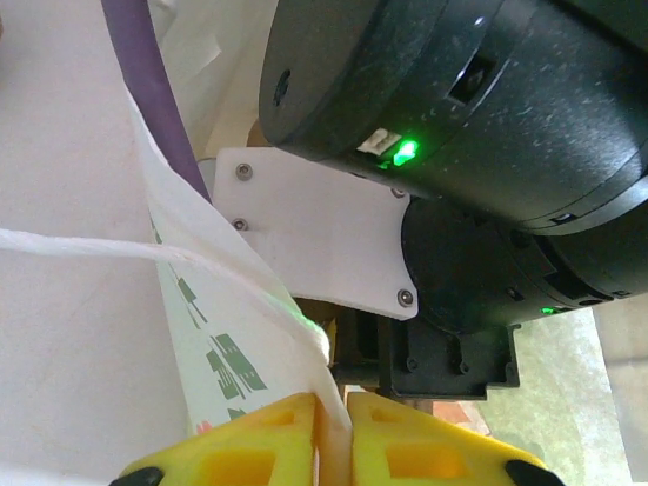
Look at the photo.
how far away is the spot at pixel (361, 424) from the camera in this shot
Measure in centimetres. 7.6 centimetres.
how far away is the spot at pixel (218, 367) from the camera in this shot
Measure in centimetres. 12.7 centimetres.
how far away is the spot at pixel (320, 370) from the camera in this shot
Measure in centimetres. 8.7 centimetres.
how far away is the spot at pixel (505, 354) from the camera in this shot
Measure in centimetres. 17.5 centimetres.
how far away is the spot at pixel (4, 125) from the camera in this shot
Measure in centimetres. 29.8 centimetres.
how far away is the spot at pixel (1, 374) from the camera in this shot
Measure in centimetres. 26.2 centimetres.
